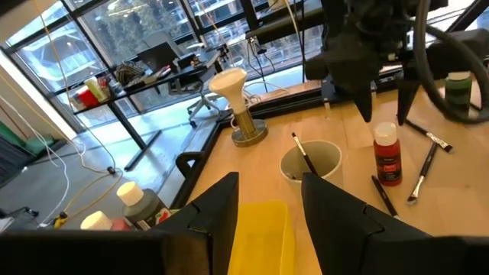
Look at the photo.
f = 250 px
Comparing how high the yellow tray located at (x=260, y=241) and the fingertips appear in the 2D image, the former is lower.
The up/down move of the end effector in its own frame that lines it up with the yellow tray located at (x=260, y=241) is 22.1 centimeters down.
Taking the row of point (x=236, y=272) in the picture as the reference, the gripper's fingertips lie above it.
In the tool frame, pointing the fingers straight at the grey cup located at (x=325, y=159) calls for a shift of 10.2 centimeters to the right and 9.1 centimeters down.
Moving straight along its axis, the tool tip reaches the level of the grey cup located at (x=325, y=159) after 22.6 centimeters.
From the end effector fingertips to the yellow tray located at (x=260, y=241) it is 30.4 centimeters.
